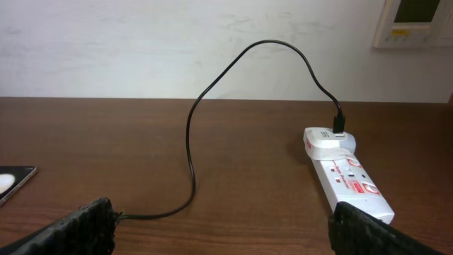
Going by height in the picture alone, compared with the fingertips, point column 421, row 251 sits lower.
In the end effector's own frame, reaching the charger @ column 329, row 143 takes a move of 0.15 m to the right, 0.09 m down and 0.23 m forward.
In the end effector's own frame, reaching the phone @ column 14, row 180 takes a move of 0.32 m to the left, 0.14 m down and 0.20 m forward.
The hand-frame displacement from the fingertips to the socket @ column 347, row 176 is 0.17 m to the right, 0.12 m down and 0.19 m forward.
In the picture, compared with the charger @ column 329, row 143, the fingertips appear lower.
